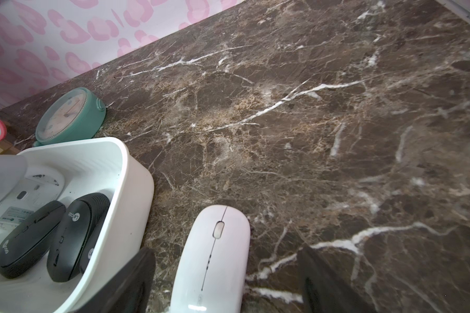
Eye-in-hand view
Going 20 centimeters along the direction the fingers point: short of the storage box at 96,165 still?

No.

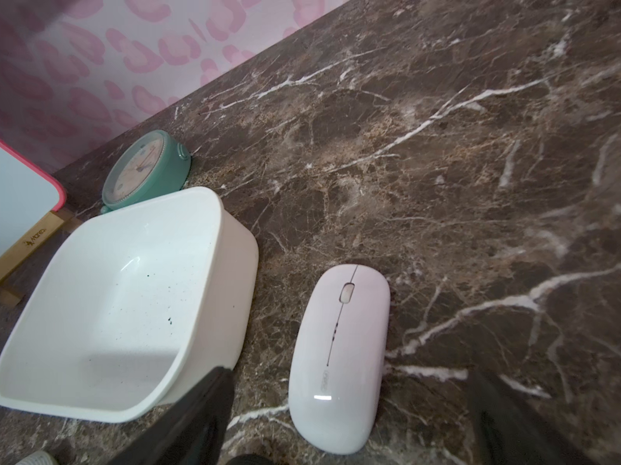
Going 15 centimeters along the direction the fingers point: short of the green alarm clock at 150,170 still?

Yes.

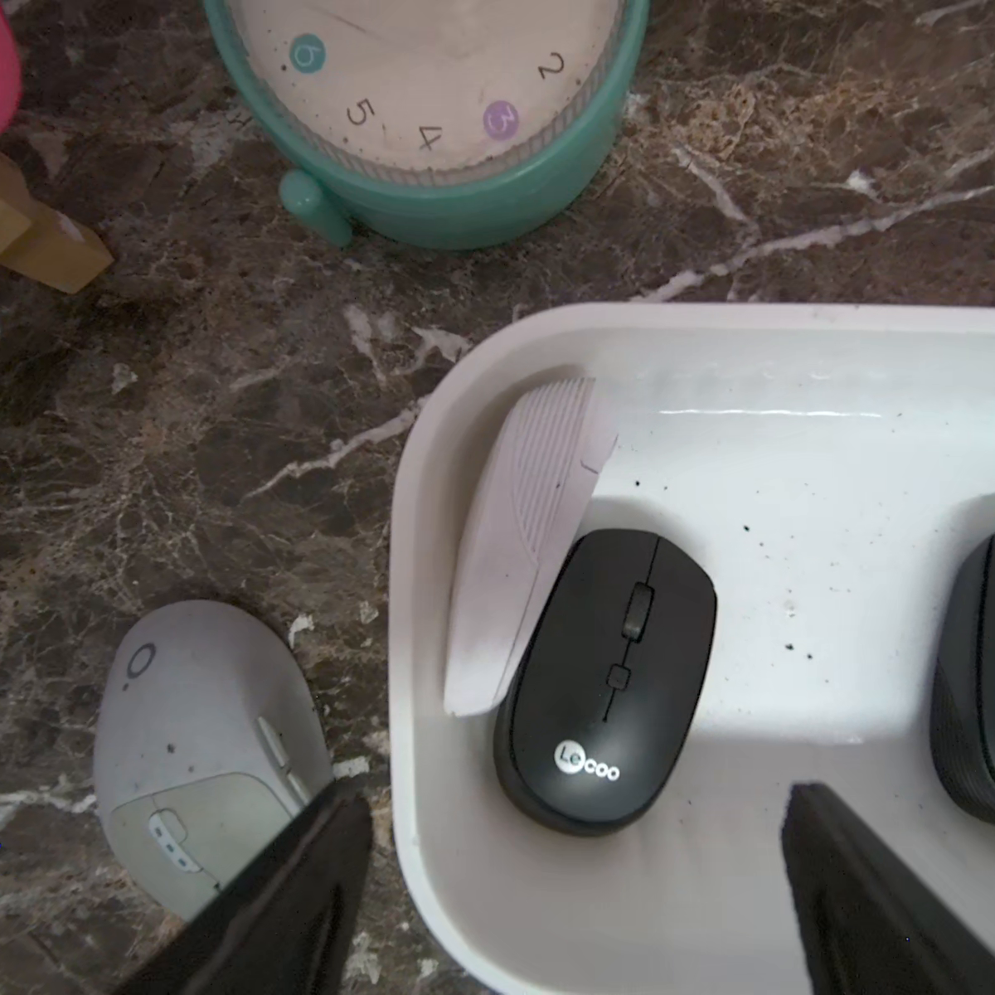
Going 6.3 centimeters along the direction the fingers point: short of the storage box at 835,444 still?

Yes.

